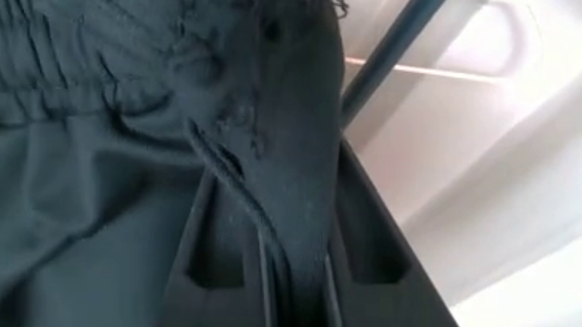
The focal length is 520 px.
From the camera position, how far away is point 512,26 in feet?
1.807

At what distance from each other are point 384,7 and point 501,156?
229 millimetres

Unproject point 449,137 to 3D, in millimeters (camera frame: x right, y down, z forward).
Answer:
(198, -33, 672)

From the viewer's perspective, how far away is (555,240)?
0.608m

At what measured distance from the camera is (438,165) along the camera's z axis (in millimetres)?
707

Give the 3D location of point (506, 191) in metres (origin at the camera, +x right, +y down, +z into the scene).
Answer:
(0.257, 0.034, 0.644)

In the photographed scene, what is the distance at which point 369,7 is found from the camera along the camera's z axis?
0.621 metres

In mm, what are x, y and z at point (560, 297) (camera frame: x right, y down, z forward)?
(324, 163, 656)

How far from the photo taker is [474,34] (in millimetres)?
571

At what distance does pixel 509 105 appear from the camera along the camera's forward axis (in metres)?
0.607

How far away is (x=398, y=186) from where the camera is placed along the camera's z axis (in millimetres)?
766

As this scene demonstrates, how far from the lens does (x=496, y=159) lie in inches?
25.55

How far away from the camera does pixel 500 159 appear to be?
2.116ft

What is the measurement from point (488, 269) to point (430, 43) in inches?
11.61

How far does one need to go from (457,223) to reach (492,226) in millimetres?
53
